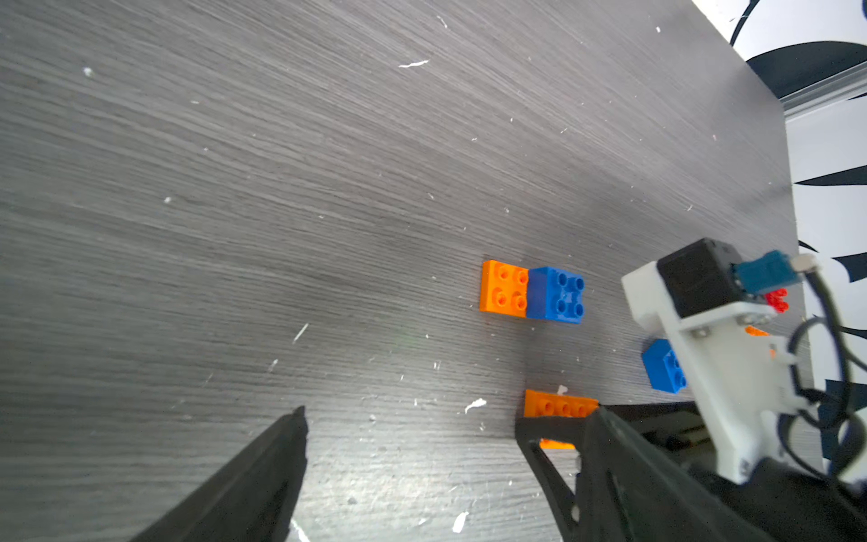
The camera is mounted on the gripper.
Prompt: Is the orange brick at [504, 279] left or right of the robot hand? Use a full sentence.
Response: To line up with the orange brick at [504, 279], the gripper must shift right.

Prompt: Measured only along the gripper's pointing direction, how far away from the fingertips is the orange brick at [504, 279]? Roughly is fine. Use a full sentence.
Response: The gripper's remaining advance to be level with the orange brick at [504, 279] is 4 in.

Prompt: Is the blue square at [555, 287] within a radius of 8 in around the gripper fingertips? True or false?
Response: true

